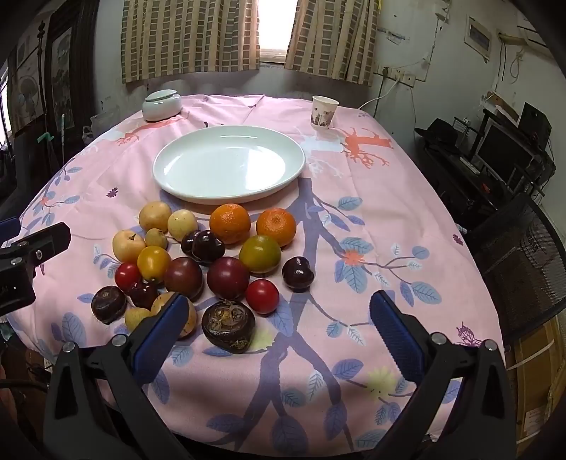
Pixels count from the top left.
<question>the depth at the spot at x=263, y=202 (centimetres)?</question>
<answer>That's 30.1 cm.</answer>
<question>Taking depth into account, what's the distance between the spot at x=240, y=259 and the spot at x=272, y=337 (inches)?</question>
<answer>My estimate is 3.3 in.</answer>
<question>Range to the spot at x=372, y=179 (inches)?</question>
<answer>Roughly 14.5 in from the viewpoint.</answer>
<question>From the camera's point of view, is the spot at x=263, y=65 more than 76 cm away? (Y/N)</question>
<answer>Y</answer>
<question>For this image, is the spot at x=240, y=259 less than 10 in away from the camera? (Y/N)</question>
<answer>Y</answer>
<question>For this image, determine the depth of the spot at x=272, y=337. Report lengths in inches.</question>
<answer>6.9 in from the camera.</answer>
